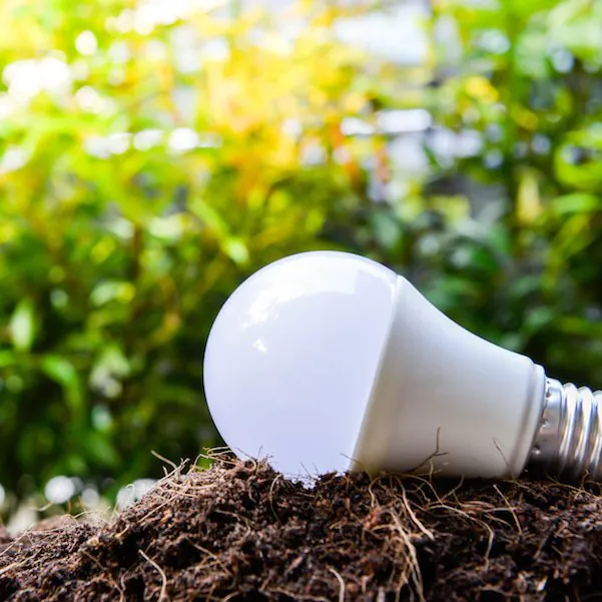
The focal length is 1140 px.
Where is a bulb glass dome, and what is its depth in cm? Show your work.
Position in the image: (298, 360)
Edge pixels: (260, 456), (341, 253)
Span in the image = √((341 - 260)² + (456 - 253)²) = 219 px
Real span ≈ 5.5 cm
Depth = focal length · real span / span in the image = 1140 · 5.5 / 219 = 28.6 cm
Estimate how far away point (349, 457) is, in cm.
28.7
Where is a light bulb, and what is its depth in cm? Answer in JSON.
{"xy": [393, 384], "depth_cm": 28.1}
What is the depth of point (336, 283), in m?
0.29
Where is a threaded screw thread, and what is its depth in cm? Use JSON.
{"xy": [581, 434], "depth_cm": 29.4}
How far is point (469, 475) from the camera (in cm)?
29.5
